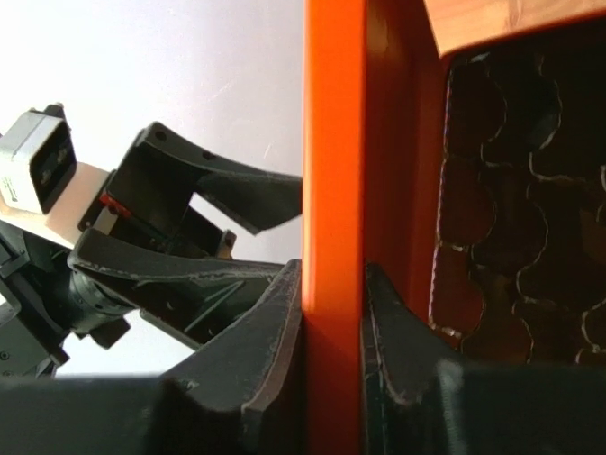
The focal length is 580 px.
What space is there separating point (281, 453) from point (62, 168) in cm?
30.1

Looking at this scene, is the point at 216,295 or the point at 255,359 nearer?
the point at 255,359

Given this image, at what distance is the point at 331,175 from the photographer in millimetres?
102

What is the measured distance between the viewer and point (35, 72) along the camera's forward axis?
0.658 meters

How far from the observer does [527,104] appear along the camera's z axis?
0.223 m

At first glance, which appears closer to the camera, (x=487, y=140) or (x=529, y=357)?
(x=529, y=357)

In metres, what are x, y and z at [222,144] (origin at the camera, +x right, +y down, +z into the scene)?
(-0.094, -0.100, 0.699)

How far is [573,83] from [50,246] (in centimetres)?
34.1

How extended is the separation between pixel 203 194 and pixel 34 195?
10.6 centimetres

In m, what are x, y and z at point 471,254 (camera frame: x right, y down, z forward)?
(0.076, 0.012, 0.259)

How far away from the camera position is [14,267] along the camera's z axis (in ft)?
1.308

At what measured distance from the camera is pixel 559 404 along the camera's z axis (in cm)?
3.2

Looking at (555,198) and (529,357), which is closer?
(555,198)

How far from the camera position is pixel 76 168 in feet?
1.184

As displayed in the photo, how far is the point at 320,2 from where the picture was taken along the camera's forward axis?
10.0 cm

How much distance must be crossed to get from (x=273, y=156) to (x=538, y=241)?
0.519 m

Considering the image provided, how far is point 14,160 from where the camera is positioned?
30.7 cm

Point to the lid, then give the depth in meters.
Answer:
(337, 93), 0.101 meters
